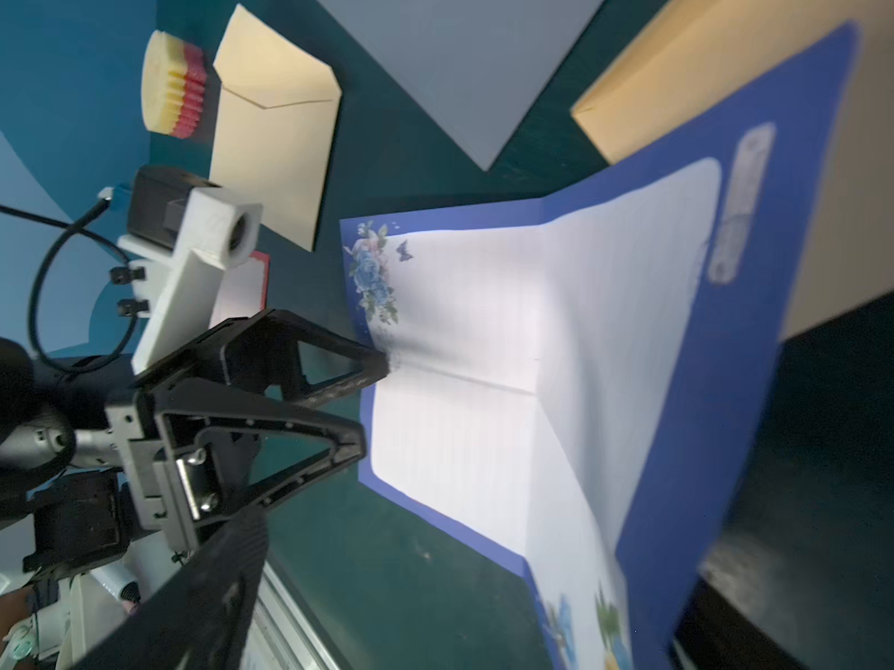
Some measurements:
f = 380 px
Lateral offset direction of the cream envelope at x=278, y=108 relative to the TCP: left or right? Left.
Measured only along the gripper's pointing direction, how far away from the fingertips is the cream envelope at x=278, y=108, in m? 0.296 m.
